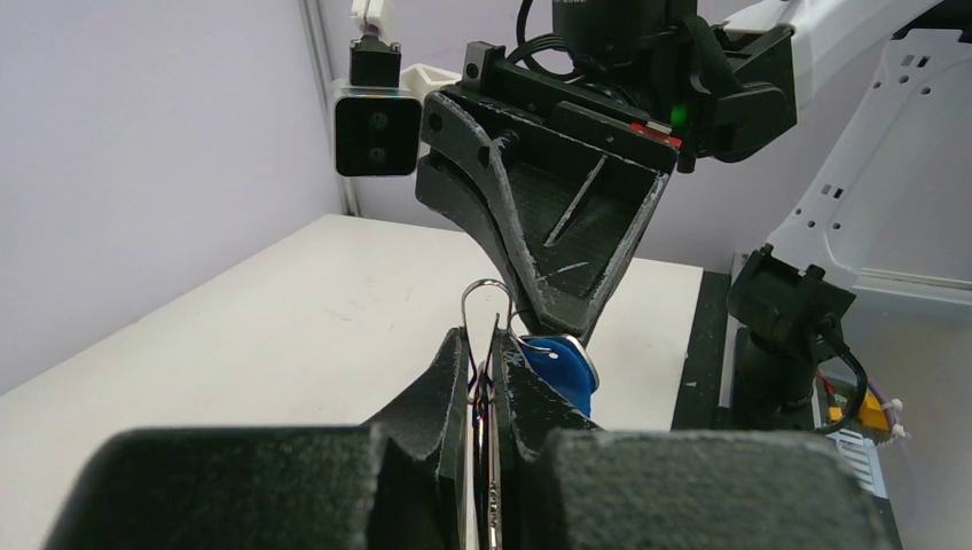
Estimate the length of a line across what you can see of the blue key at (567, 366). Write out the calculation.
Real size ≈ 2.2 cm
Endpoints: (533, 337), (595, 390)
Apparent size = √((595 − 533)² + (390 − 337)²) = 82 px
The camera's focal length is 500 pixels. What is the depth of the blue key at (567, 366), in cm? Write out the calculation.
Distance = focal length × real size / apparent size = 500 × 2.2 / 82 = 13.4 cm
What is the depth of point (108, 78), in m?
0.60
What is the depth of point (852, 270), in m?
0.40
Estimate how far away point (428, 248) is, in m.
0.82
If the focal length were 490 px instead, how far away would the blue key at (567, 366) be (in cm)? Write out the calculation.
Distance = focal length × real size / apparent size = 490 × 2.2 / 82 = 13.1 cm
